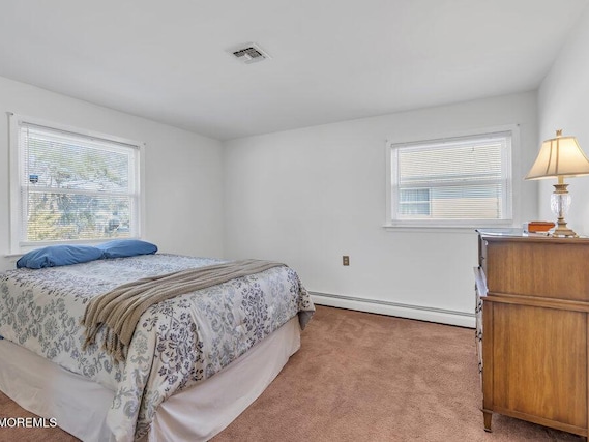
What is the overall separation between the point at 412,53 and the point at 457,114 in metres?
1.33

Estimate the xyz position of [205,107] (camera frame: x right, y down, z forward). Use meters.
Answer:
(-0.95, -1.21, 3.25)

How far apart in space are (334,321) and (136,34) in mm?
3050

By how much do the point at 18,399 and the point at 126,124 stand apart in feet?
8.79

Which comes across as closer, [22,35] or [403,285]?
[22,35]

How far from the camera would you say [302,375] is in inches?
87.8

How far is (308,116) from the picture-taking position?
3630 mm

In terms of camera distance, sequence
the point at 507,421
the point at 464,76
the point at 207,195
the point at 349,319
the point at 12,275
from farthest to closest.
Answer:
the point at 207,195 > the point at 349,319 > the point at 464,76 > the point at 12,275 > the point at 507,421

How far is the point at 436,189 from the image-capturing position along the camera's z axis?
3.42 metres

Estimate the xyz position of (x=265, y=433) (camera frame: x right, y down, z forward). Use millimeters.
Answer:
(-156, 1127, 1634)

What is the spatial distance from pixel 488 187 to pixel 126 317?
335 cm

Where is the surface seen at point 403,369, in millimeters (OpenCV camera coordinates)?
(814, 1114, 2345)

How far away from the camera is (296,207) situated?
13.7 ft

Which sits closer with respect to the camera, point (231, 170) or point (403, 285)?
point (403, 285)

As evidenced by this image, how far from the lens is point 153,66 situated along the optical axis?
2348 millimetres

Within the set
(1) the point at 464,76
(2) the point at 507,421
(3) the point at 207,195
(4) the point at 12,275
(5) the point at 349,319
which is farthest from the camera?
(3) the point at 207,195

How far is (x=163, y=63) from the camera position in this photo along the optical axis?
7.56ft

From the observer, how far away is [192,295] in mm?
1690

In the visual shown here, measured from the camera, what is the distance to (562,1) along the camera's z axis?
1.73 m

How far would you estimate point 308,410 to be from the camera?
1831mm

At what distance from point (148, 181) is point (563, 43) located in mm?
3930

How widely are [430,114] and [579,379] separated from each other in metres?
2.70

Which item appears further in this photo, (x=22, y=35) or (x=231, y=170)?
(x=231, y=170)
